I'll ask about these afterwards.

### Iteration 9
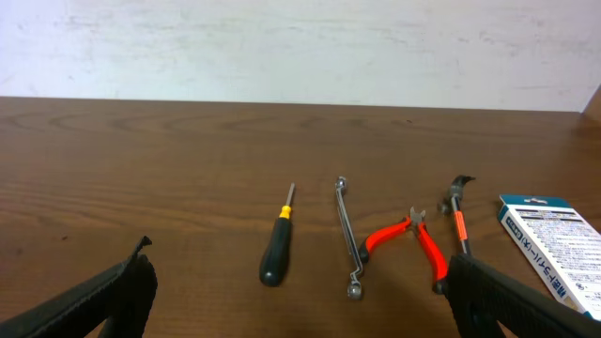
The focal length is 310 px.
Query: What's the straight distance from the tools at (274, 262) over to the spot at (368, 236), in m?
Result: 0.100 m.
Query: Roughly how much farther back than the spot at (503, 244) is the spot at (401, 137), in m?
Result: 0.184 m.
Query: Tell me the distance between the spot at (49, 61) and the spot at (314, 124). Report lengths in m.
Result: 0.523 m.
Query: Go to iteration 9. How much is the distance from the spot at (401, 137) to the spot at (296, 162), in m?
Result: 0.189 m.

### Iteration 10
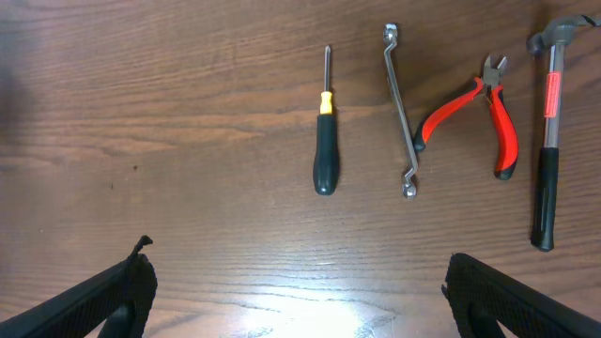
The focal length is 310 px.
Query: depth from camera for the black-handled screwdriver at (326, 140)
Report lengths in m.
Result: 0.285 m.
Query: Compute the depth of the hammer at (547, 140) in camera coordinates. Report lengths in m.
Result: 0.237 m.
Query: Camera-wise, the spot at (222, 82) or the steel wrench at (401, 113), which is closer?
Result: The steel wrench at (401, 113).

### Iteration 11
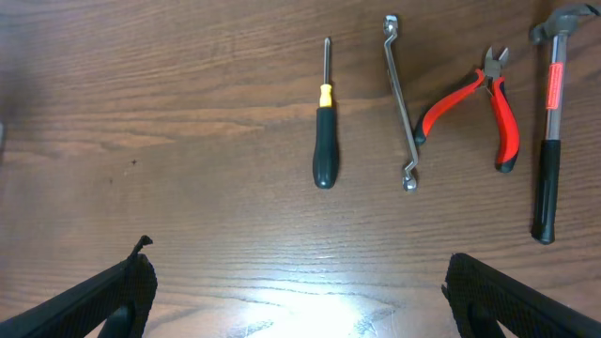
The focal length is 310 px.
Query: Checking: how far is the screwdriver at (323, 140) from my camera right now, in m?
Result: 0.283 m.
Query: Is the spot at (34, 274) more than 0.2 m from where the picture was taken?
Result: Yep.
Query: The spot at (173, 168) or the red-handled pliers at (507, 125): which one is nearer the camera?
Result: The red-handled pliers at (507, 125).
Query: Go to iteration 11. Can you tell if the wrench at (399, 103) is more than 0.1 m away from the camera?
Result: Yep.
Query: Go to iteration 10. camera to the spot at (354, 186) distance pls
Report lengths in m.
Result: 0.289 m.

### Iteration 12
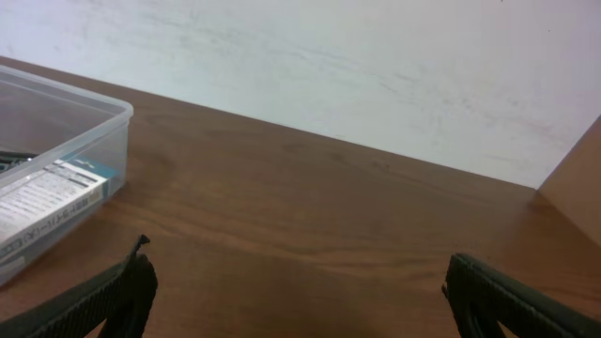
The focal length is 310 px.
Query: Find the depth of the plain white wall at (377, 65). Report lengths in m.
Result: 0.538 m.
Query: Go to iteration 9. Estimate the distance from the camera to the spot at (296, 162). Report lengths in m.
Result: 0.437 m.
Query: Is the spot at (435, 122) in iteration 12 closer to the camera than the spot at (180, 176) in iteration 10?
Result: Nope.
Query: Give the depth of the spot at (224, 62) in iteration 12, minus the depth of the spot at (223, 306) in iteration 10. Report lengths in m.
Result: 0.244 m.
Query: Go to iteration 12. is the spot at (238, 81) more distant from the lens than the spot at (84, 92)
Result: Yep.
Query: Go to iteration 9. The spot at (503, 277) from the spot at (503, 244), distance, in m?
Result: 0.297 m.
